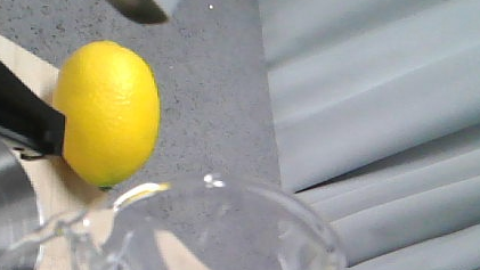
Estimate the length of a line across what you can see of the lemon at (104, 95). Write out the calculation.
Actual size ≈ 8.1 cm
Edge pixels: (94, 43), (121, 180)
Apparent size = √((121 − 94)² + (180 − 43)²) = 140 px
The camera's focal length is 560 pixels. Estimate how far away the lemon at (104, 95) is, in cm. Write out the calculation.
Depth = focal length × actual size ÷ apparent size = 560 × 8.1 ÷ 140 = 32.4 cm
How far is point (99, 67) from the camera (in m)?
0.315
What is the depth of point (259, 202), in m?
0.125
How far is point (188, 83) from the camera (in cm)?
56.2
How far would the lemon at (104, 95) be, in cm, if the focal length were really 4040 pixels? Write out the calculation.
Depth = focal length × actual size ÷ apparent size = 4040 × 8.1 ÷ 140 = 233.7 cm
